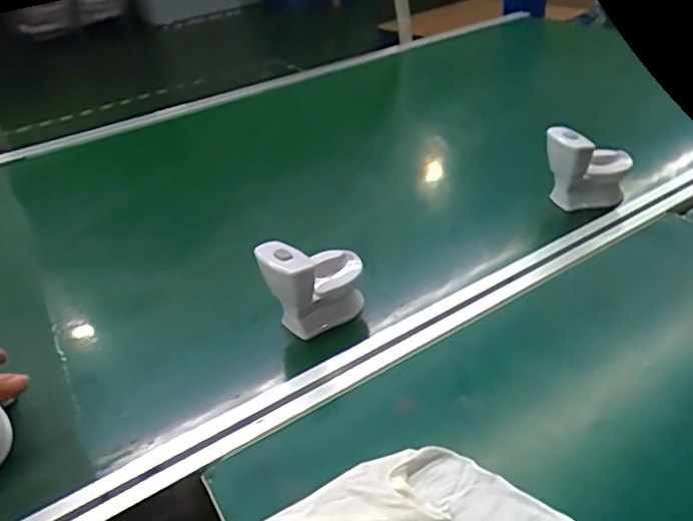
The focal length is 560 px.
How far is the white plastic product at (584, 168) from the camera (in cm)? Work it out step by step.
Endpoints: (548, 164), (633, 164)
Physical size ~ 10.6 cm
Apparent size = 633 - 548 = 85 px
Distance = focal length * physical size / apparent size = 560 * 10.6 / 85 = 69.8 cm
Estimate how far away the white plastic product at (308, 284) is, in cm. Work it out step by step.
Endpoints: (257, 264), (363, 264)
Physical size ~ 10.7 cm
Apparent size = 363 - 257 = 106 px
Distance = focal length * physical size / apparent size = 560 * 10.7 / 106 = 56.5 cm
